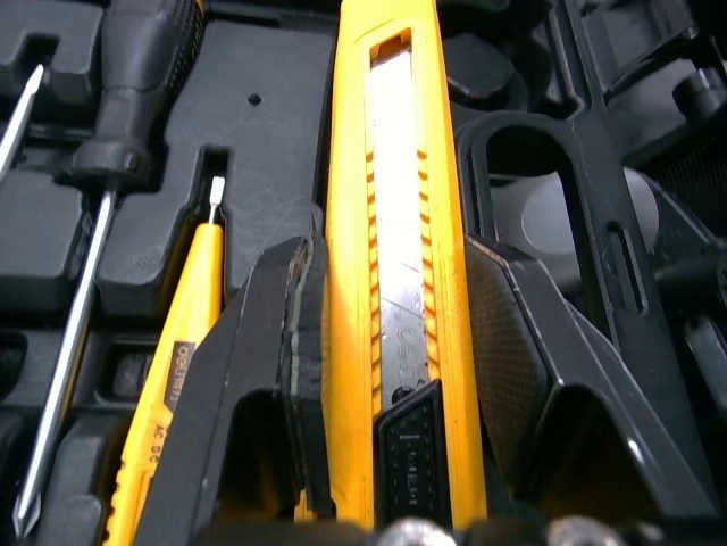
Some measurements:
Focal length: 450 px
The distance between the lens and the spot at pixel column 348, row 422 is 7.9 cm.
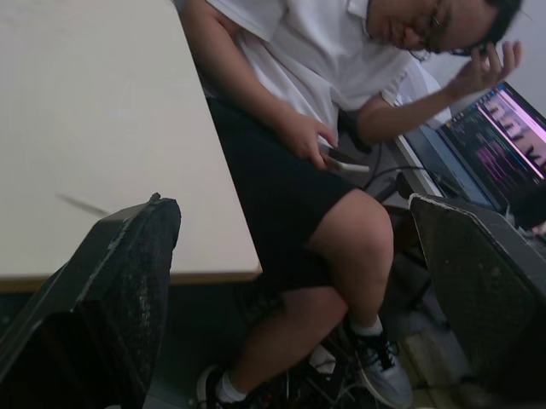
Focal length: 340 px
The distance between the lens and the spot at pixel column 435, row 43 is 67.3 cm.
